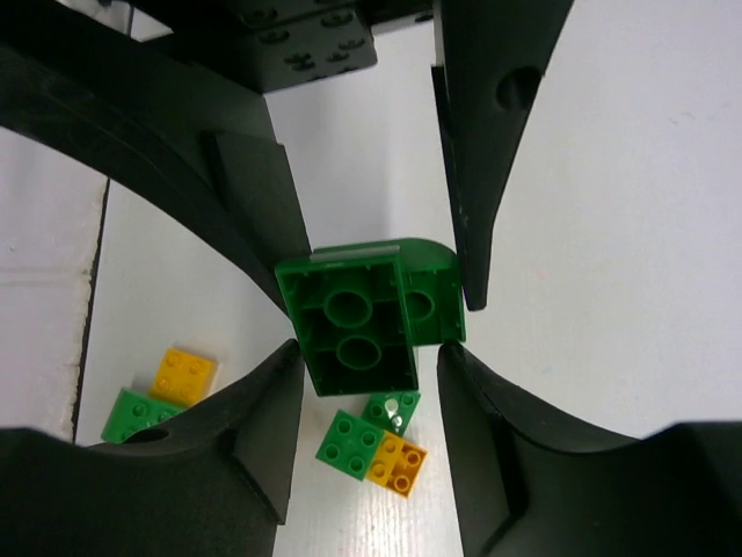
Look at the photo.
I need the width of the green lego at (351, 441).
0.030 metres.
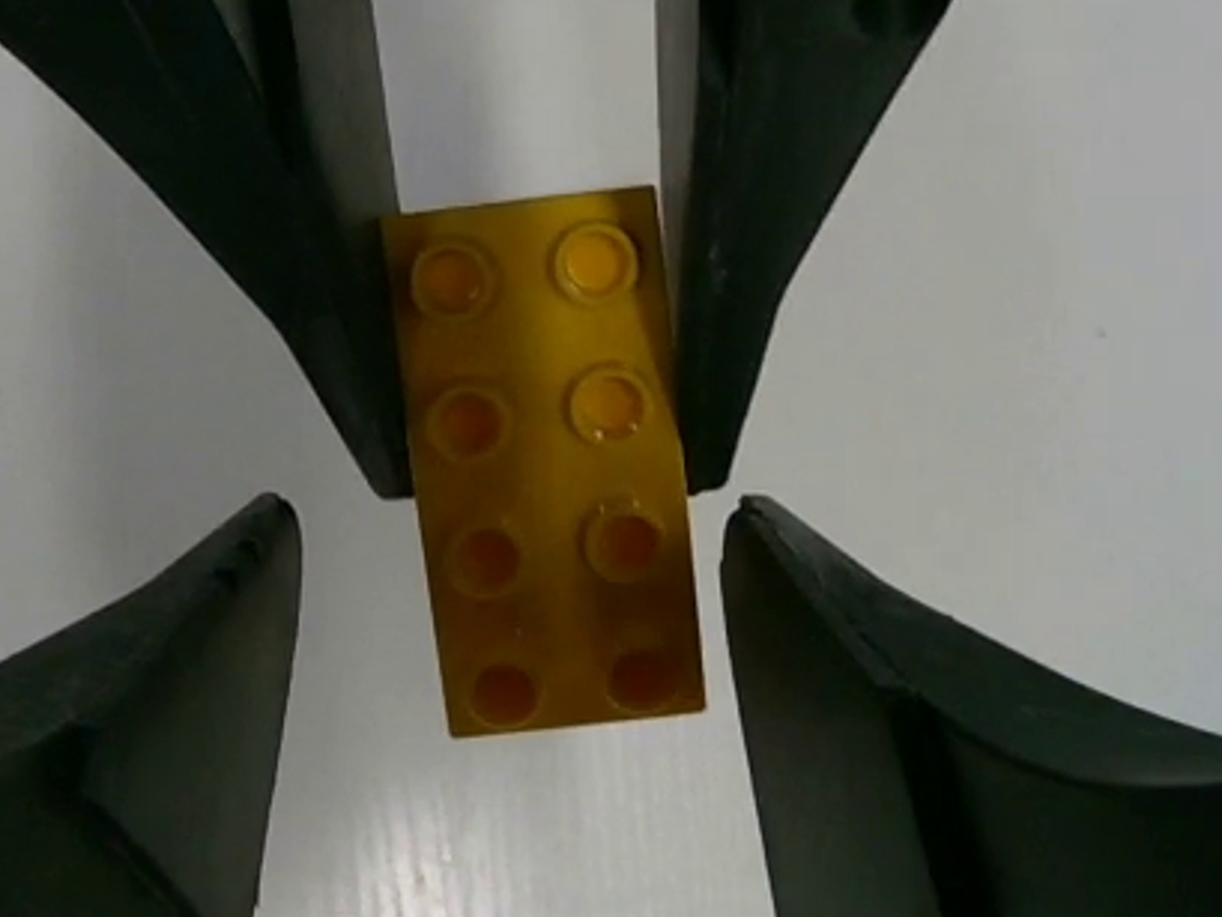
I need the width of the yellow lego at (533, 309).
0.027 metres.
